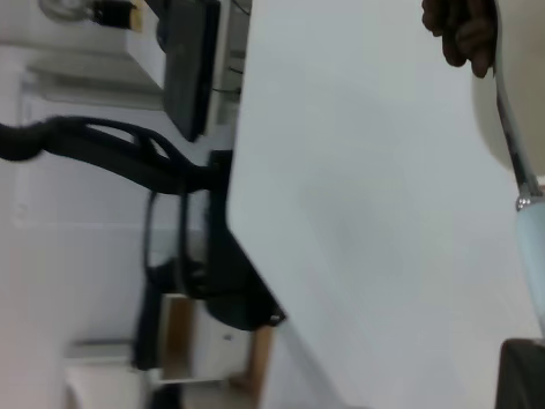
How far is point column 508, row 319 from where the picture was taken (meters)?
0.35
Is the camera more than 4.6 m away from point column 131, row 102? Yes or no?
No
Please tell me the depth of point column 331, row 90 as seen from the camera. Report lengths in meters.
0.57
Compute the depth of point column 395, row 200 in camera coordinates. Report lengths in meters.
0.47
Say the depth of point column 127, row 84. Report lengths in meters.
2.97
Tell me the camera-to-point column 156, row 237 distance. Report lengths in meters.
3.11
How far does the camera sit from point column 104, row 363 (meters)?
3.14
